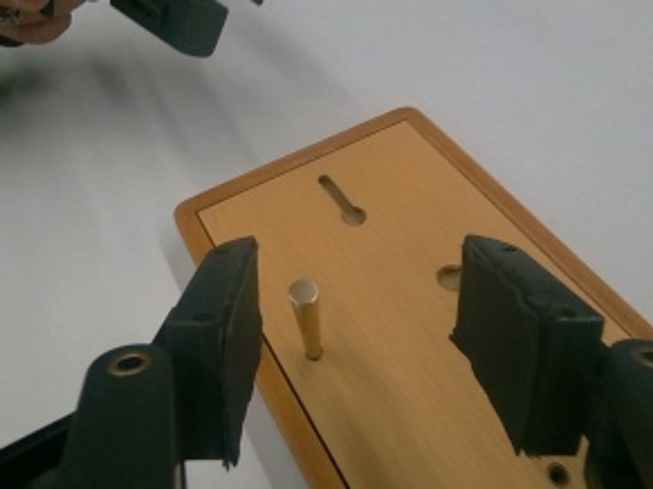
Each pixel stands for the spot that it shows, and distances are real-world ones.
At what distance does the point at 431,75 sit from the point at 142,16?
0.161 metres

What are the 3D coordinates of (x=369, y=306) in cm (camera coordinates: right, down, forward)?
(1.5, 2.2, 17.2)

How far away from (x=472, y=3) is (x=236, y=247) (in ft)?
0.965

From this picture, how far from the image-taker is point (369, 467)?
0.143m

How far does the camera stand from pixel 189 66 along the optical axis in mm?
284

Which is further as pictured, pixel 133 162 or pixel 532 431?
pixel 133 162

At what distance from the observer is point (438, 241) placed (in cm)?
18.7

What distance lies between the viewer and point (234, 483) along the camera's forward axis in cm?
16.0

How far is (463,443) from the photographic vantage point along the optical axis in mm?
146

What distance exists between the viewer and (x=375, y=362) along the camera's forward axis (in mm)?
161

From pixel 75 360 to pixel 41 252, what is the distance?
0.058 m

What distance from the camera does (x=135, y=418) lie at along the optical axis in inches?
2.24

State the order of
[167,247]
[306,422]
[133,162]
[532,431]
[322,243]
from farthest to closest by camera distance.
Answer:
[133,162]
[167,247]
[322,243]
[306,422]
[532,431]

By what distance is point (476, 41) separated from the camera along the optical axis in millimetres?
293

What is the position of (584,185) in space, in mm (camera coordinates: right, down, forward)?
(120, -28, 228)

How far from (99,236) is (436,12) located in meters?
0.245

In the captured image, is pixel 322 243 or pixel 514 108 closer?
pixel 322 243

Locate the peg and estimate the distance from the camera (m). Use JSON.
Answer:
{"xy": [306, 319], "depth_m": 0.142}
